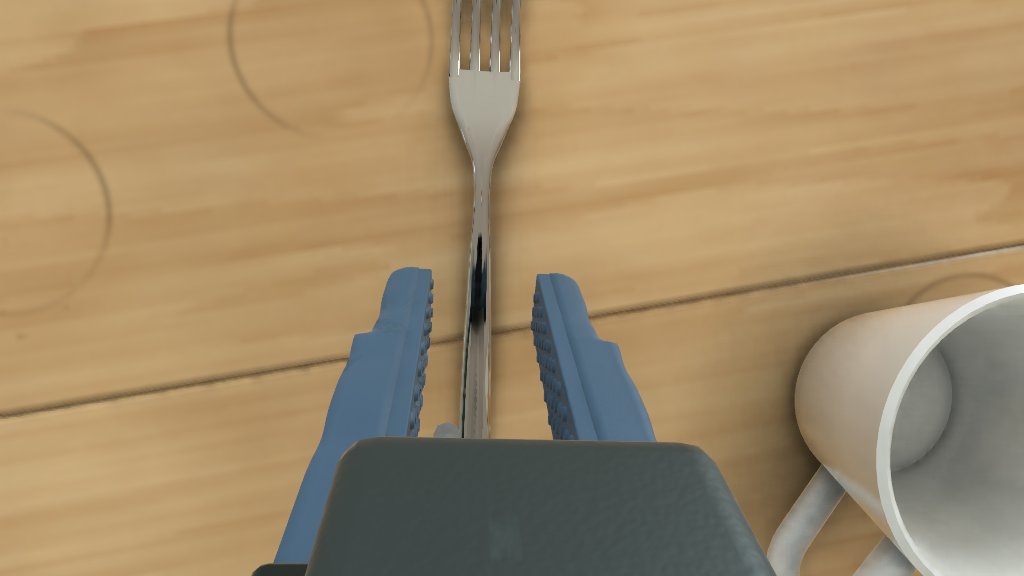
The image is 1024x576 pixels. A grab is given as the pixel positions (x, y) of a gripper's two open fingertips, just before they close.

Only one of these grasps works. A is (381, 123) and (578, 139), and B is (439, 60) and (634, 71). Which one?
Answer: A

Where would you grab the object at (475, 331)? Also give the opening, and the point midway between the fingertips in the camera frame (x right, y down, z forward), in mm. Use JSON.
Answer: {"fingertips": [[435, 253], [521, 253]], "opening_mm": 30, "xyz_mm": [-12, -12, 216]}

